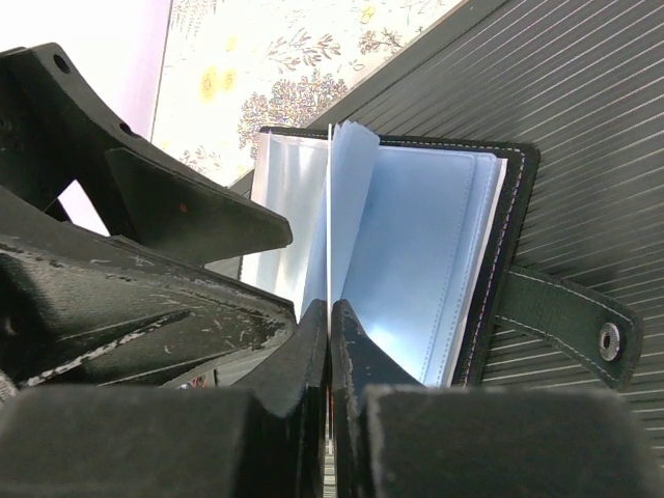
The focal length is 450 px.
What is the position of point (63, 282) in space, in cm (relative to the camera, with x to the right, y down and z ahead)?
(-7.6, 1.0, 12.6)

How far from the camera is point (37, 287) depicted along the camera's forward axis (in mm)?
126

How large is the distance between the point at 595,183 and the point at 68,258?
154 mm

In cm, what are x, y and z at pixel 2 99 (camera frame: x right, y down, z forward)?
(-11.2, -5.1, 15.2)

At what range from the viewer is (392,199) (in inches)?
7.00

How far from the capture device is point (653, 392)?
125 millimetres

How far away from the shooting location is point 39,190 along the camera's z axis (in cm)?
16.2

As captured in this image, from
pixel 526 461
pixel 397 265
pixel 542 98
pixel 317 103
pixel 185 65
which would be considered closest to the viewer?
pixel 526 461

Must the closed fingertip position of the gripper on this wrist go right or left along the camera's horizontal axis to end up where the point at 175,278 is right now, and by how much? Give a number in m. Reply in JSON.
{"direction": "left", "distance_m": 0.045}

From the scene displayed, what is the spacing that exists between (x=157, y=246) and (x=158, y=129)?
45.0 centimetres

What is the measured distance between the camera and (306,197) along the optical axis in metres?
0.211

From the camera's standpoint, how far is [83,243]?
0.396 ft

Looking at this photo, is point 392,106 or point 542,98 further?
point 392,106

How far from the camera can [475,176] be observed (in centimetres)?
15.9

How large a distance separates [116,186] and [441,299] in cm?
13.5

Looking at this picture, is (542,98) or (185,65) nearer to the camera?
(542,98)

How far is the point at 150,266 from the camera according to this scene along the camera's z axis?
12.8 cm

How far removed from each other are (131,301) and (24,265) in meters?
0.029

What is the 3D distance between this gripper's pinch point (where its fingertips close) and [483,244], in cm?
5.9

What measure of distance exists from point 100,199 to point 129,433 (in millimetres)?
175

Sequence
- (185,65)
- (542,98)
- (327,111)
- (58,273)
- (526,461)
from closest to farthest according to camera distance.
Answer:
(526,461)
(58,273)
(542,98)
(327,111)
(185,65)

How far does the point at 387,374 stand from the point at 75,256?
86 millimetres

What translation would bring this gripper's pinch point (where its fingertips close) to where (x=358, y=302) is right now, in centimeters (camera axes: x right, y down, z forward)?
(1.1, 0.2, 3.7)

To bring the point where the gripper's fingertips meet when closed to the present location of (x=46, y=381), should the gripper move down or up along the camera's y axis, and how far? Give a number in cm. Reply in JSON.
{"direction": "down", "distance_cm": 2.0}

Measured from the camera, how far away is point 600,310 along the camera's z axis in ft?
0.434

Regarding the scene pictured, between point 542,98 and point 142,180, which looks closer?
point 542,98

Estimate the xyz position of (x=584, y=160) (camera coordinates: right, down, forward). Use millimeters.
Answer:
(80, -28, 142)
